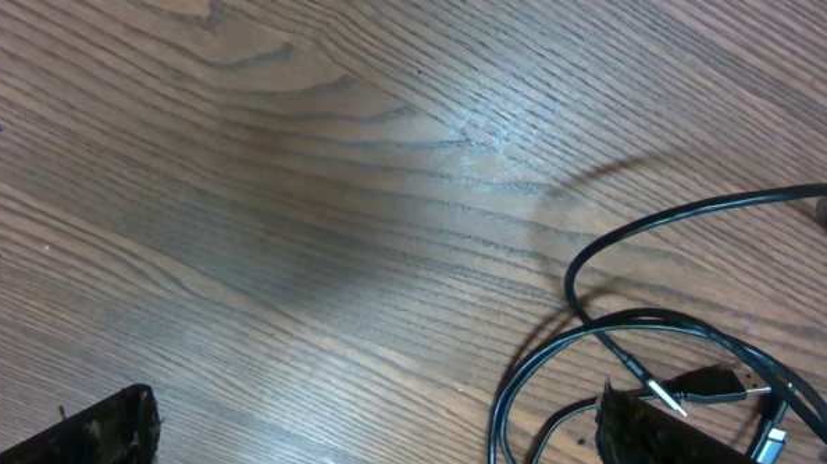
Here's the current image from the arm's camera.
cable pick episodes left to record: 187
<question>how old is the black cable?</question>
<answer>can't tell from the photo</answer>
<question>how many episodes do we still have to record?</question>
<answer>There are 187 cable pick episodes left to record.</answer>
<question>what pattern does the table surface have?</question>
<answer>wavy wood grain</answer>
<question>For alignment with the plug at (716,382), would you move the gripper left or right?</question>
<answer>right</answer>
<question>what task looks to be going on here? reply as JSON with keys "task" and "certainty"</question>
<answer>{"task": "possibly picking up or handling black cables on a table", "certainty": "low"}</answer>
